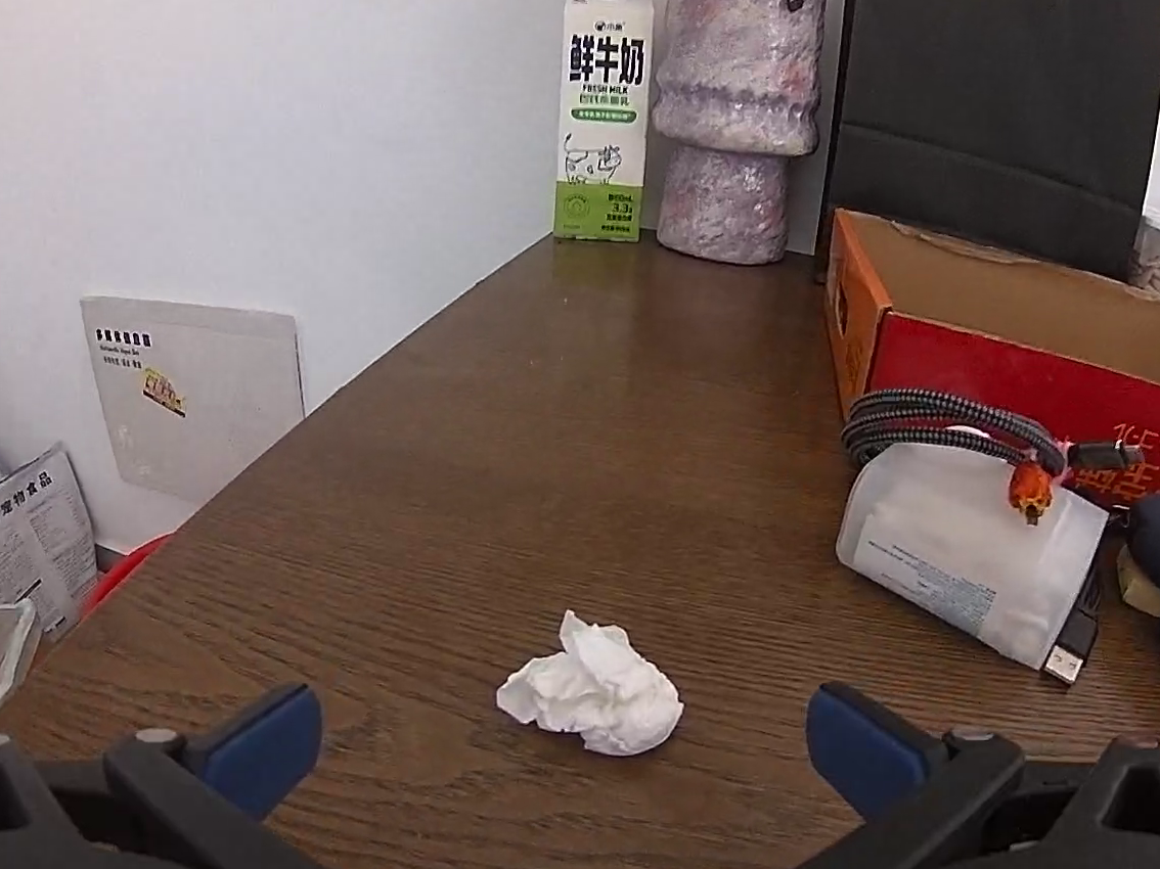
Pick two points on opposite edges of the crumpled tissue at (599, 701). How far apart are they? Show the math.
Physical span ≈ 3.5 cm
Edges: (548, 656), (652, 748)
Span in pixels = √((652 − 548)² + (748 − 656)²) = 139 px
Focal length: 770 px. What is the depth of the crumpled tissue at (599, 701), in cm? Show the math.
Depth = focal length × physical span ÷ span in pixels = 770 × 3.5 ÷ 139 = 19.4 cm
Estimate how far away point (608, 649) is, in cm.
18.5
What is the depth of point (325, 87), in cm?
69.2
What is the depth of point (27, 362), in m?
1.062
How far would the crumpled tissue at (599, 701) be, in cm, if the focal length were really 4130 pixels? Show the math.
Depth = focal length × physical span ÷ span in pixels = 4130 × 3.5 ÷ 139 = 104.0 cm
